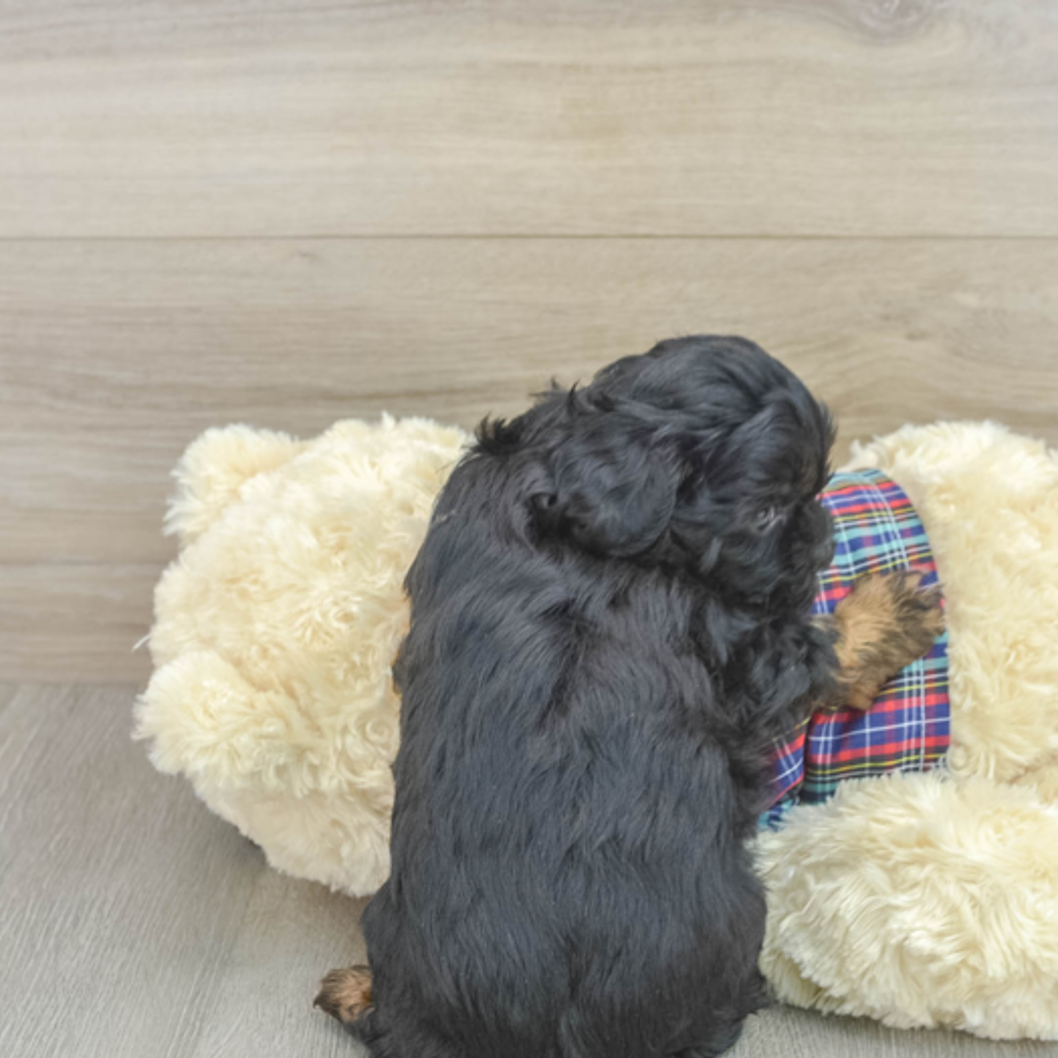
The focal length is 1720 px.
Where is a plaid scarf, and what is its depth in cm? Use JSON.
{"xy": [905, 697], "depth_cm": 59.9}
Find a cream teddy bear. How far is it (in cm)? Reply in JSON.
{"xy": [885, 863], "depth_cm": 57.7}
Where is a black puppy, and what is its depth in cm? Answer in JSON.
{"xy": [608, 725], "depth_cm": 51.7}
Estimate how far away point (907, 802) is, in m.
0.58
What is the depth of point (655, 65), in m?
0.66
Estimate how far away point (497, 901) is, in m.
0.52
